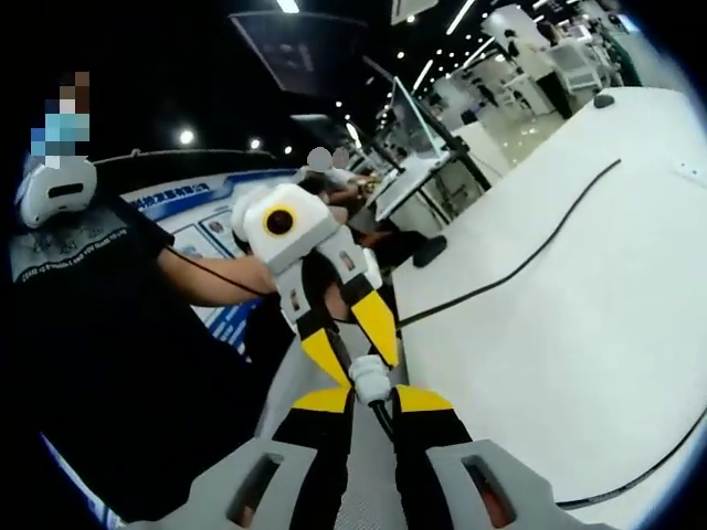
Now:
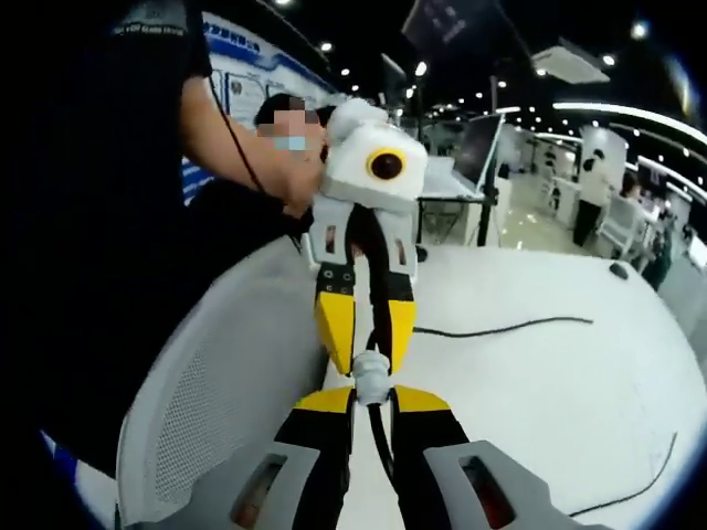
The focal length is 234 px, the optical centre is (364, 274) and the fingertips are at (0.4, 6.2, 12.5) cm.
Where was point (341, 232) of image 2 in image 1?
[300, 288]
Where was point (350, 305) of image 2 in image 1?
[323, 336]
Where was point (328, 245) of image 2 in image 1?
[295, 306]
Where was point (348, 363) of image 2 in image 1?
[345, 378]
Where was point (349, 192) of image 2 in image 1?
[284, 258]
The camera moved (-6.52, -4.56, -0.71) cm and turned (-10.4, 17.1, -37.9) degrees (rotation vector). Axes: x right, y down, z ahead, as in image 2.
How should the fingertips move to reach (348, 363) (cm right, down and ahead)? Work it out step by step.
In image 1: (345, 378)
Lens distortion: small
Without the rotation = (345, 378) rotated by (10.4, -17.1, 37.9) degrees = (227, 284)
Shift in x = 227 - 348 = -121 px
Pixels from centre = 227 - 364 = -137 px
Depth = (focal length · move right - pixels from centre · move ahead) / shift = (234 · (-6.52) - (-137) · (-0.71)) / (-121) = (-1525.68 - 97.27) / (-121) = -1622.95 / (-121) = 13.4 cm
Right of the camera ≈ -1.0 cm
Down from the camera ≈ 5.5 cm
From the fingertips = (right, down, depth) - fingertips = (-1.0, 5.5, 13.4) - (0.4, 6.2, 12.5) = (-1.4, -0.7, 0.9) cm
Between the fingers? maybe
